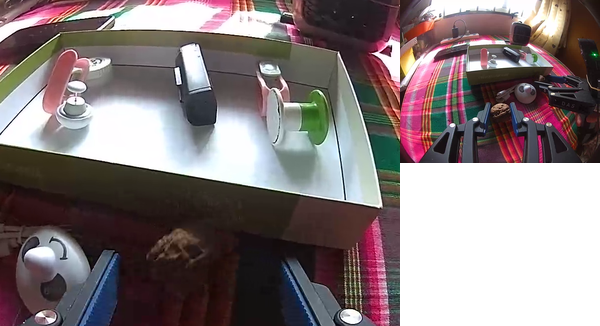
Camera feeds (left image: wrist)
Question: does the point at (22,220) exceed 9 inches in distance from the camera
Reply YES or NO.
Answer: NO.

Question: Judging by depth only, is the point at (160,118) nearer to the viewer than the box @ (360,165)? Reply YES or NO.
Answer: NO.

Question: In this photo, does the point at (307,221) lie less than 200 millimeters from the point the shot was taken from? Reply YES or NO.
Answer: YES.

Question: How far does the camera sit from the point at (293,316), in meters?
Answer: 0.09 meters.

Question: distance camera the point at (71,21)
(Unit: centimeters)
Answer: 34 centimeters.

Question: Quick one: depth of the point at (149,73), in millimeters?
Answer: 243 millimeters.

